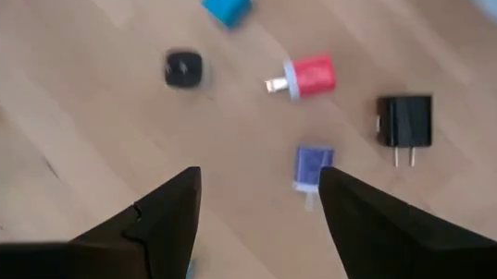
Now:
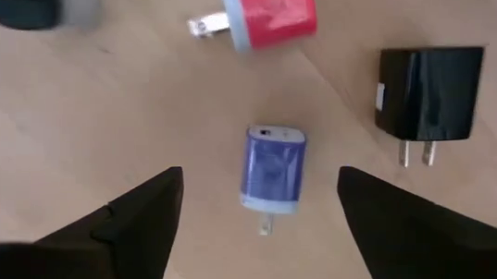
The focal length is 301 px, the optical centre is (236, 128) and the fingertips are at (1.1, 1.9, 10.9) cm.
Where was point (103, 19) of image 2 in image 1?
[212, 83]
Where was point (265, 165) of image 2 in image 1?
[309, 164]
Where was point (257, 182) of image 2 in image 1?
[304, 174]
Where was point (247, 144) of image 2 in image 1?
[297, 152]
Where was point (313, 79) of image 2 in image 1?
[338, 115]
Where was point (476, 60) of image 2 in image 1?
[427, 102]
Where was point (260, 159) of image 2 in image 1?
[306, 160]
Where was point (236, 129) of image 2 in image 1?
[290, 145]
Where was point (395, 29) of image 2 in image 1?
[383, 85]
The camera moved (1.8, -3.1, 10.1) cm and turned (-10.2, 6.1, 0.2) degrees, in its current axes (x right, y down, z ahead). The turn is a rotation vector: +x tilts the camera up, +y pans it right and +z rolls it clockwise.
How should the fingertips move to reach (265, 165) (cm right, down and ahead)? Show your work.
In image 1: (309, 164)
Lens distortion: small
With the camera's turn undone = (309, 164) rotated by (10.2, -6.1, -0.2) degrees = (275, 110)
Parallax in y = 110 - 165 = -55 px
Pixels from centre = 110 - 128 = -18 px
Depth = (focal length × move down - pixels from centre × move ahead) / parallax = (301 × (-3.1) - (-18) × 10.1) / (-55) = (-933.1 - (-181.8)) / (-55) = -751.3 / (-55) = 13.7 cm
Right of the camera = (x - centre x) × depth / focal length = (265 - 236) × 13.7 / 301 = 1.3 cm
Down from the camera = (y - centre y) × depth / focal length = (165 - 128) × 13.7 / 301 = 1.7 cm
Offset = (right, down, depth) - fingertips = (1.3, 1.7, 13.7) - (1.1, 1.9, 10.9) = (0.2, -0.2, 2.8) cm
Between the fingers? no
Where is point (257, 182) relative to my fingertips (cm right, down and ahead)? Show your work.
In image 1: (304, 174)
Lens distortion: small
With the camera's turn undone = (304, 174) rotated by (10.2, -6.1, -0.2) degrees = (270, 119)
Parallax in y = 119 - 182 = -63 px
Pixels from centre = 119 - 128 = -9 px
Depth = (focal length × move down - pixels from centre × move ahead) / parallax = (301 × (-3.1) - (-9) × 10.1) / (-63) = (-933.1 - (-90.9)) / (-63) = -842.2 / (-63) = 13.4 cm
Right of the camera = (x - centre x) × depth / focal length = (257 - 236) × 13.4 / 301 = 0.9 cm
Down from the camera = (y - centre y) × depth / focal length = (182 - 128) × 13.4 / 301 = 2.4 cm
Offset = (right, down, depth) - fingertips = (0.9, 2.4, 13.4) - (1.1, 1.9, 10.9) = (-0.2, 0.5, 2.5) cm
Between the fingers? no
